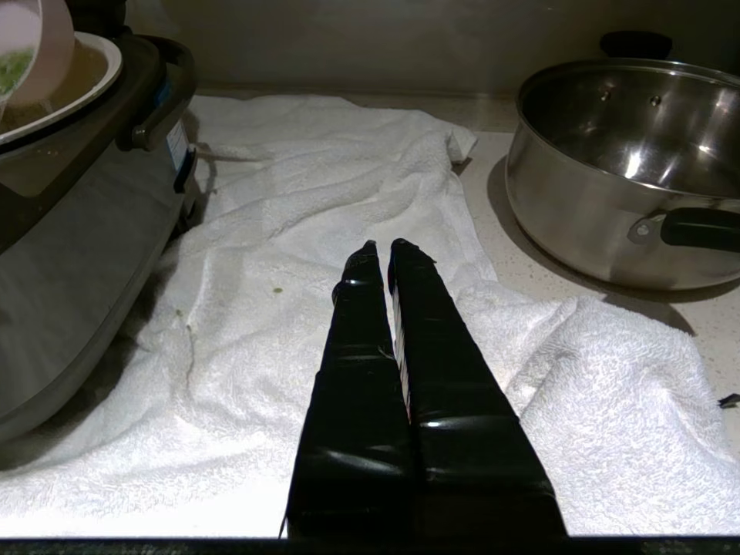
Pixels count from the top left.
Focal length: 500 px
- whats closer to the camera the surface at (292, 153) or the surface at (12, 139)
[A] the surface at (12, 139)
[B] the surface at (292, 153)
- [A] the surface at (12, 139)
- The surface at (683, 257) is less than 50 cm from camera, true?
[A] No
[B] Yes
- [B] Yes
- The surface at (111, 257) — depth?
[A] 32.1 cm
[B] 118.9 cm
[C] 61.8 cm
- [A] 32.1 cm
- How far does the surface at (424, 151) lie from the point of view of this shot?
[A] 26.1 cm
[B] 13.3 cm
[C] 51.0 cm
[D] 99.8 cm
- [C] 51.0 cm
- Where along the depth axis is the surface at (515, 326), counting from the camera?
[A] 34.5 cm
[B] 20.5 cm
[C] 12.2 cm
[D] 7.2 cm
- [A] 34.5 cm
- Find the distance between the surface at (57, 354) and the camera.
[A] 15.5 cm
[B] 28.1 cm
[C] 4.7 cm
[D] 8.6 cm
- [B] 28.1 cm
